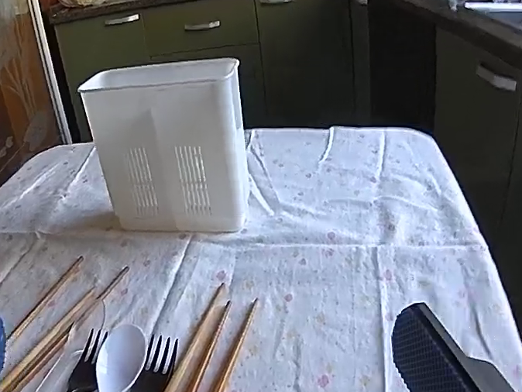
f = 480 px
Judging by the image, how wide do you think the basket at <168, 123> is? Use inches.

Maybe 5.6 inches.

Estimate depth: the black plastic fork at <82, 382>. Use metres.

Approximately 0.320 metres.

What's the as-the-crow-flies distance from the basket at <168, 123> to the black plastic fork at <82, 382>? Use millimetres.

Looks like 228 millimetres.

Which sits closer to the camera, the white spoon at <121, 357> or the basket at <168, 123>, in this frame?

The white spoon.

